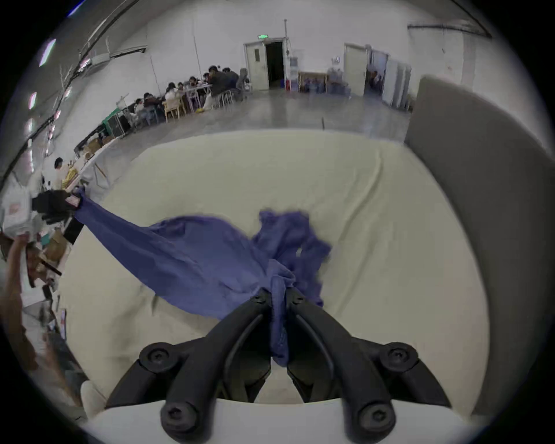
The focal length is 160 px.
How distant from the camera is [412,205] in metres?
0.442

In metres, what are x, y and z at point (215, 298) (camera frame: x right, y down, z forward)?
(-0.127, 0.157, 0.301)

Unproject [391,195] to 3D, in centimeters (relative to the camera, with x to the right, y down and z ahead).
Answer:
(39.3, -9.3, 47.7)

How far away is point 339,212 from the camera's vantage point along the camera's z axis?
1.455 feet

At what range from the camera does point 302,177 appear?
1.806 ft

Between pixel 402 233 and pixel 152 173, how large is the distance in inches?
44.31

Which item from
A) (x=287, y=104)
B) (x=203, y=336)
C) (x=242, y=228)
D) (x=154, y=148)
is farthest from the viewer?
(x=287, y=104)

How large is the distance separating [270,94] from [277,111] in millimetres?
2447

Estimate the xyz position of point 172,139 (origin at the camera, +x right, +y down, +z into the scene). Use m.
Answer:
(-1.965, -1.540, 2.412)

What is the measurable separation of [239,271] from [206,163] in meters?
0.554

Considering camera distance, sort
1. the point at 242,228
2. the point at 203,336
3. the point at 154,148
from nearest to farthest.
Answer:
the point at 203,336 → the point at 242,228 → the point at 154,148

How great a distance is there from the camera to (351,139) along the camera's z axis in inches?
29.31

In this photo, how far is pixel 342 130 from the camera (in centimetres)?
204.1

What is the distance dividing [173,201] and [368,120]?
11.258 feet

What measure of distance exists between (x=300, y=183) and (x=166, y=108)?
5.395 meters

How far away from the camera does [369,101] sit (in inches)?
156.83

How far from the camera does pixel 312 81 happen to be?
4085mm

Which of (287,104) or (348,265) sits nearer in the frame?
(348,265)

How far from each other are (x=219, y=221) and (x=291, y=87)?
640.4cm

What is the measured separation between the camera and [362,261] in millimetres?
348

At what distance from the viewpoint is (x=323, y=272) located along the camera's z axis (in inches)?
13.50

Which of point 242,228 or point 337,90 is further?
point 337,90

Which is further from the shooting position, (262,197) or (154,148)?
(154,148)
